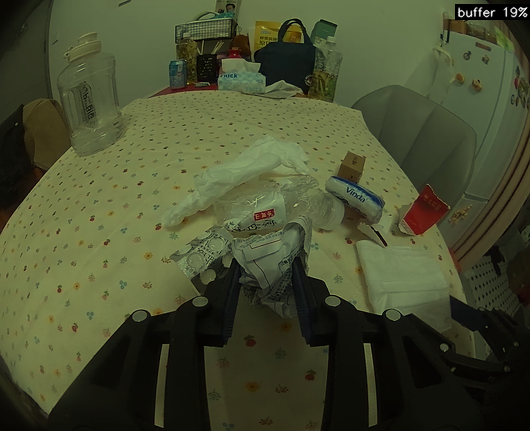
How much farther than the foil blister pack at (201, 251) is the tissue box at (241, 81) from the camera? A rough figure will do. The gap is 367 mm.
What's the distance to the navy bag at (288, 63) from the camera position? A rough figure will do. Looks like 542 mm.
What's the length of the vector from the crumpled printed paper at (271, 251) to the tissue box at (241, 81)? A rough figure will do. Roughly 553 mm.
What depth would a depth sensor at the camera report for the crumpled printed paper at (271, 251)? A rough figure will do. Looks like 108 mm.
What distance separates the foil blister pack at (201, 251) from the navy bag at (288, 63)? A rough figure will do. Roughly 677 mm.
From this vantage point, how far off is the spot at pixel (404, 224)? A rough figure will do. It's roughly 198 mm from the lens.
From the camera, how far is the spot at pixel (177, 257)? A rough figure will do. Somewhere near 121 mm.
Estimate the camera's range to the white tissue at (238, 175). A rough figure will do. Roughly 174 mm from the viewpoint.
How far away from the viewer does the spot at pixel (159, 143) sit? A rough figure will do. That's 278 mm.
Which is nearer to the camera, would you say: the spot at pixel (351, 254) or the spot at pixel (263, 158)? The spot at pixel (351, 254).
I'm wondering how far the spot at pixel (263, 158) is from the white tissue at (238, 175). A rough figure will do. About 40 mm, straight-line.
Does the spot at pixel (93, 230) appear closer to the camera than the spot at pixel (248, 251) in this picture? no
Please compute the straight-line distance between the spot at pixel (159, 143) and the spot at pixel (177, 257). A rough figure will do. Estimated: 235 mm.
